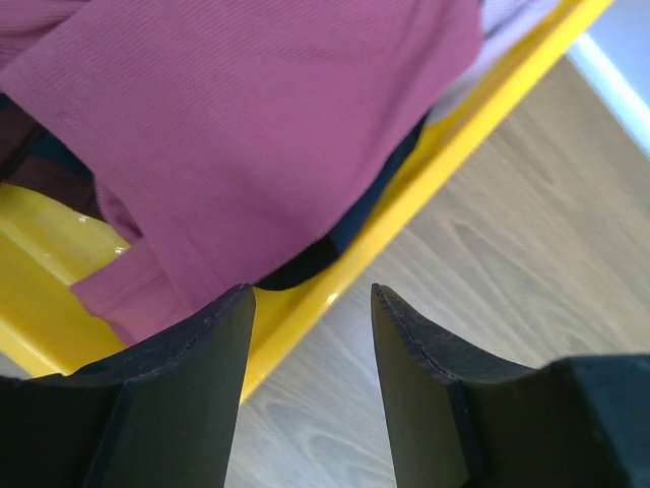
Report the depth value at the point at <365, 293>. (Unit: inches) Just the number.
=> 10.1
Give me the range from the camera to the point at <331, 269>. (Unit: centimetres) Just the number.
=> 18.5
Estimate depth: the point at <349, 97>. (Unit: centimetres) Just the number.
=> 17.4
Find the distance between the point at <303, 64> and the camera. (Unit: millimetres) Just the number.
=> 168
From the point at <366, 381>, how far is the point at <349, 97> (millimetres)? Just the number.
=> 175
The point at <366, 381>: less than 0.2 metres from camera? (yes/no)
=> no
